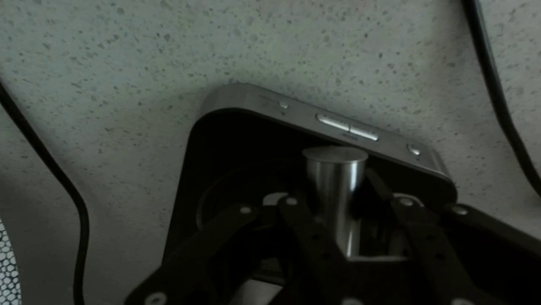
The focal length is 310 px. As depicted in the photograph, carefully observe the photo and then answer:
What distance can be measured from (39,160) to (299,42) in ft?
0.740

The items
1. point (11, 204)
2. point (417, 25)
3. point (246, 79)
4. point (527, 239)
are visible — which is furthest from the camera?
point (11, 204)

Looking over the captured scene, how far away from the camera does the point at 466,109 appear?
0.195 metres

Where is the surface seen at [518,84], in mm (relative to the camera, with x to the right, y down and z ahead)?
(144, -40, 182)

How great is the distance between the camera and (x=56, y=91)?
0.674ft

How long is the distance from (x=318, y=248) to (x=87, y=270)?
0.375 m

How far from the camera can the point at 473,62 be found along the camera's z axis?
0.574 feet

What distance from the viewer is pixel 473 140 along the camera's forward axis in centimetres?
21.0

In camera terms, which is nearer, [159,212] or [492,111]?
[492,111]

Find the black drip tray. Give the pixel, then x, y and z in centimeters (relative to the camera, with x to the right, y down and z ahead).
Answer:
(228, 131), at (-2.5, -1.2, 17.3)

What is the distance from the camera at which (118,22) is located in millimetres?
173

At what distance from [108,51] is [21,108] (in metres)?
0.088

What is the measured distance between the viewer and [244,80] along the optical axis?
19.2cm

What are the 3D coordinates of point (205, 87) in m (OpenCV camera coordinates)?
(-0.043, -0.042, 0.196)

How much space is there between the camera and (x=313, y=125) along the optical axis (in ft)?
0.578

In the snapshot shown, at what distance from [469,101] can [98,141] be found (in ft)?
0.837

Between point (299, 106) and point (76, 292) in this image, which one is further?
point (76, 292)

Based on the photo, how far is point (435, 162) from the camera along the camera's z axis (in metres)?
0.196
